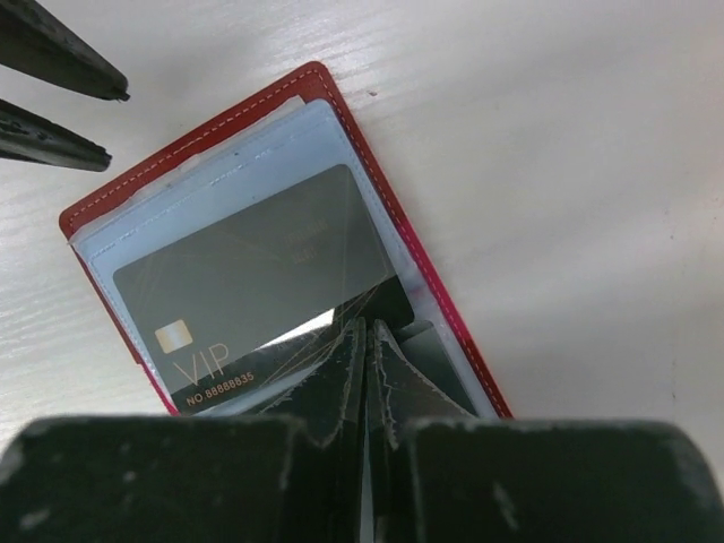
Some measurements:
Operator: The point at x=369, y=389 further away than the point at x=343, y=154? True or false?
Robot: False
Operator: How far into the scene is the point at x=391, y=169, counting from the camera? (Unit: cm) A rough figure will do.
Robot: 16
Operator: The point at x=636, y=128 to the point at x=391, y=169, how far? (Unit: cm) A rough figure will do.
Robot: 8
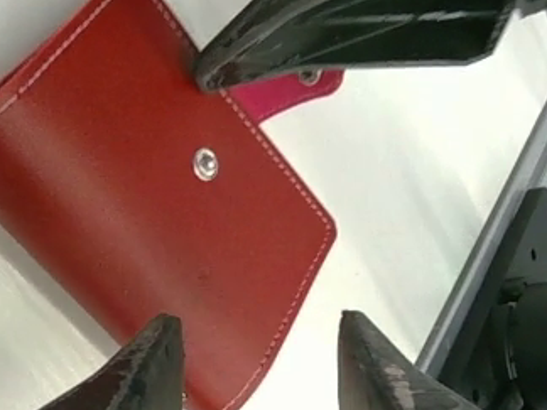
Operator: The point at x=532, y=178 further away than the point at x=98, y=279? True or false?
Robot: True
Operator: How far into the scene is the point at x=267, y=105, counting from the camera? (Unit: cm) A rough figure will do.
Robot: 22
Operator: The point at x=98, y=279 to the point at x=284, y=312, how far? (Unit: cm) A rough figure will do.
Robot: 6
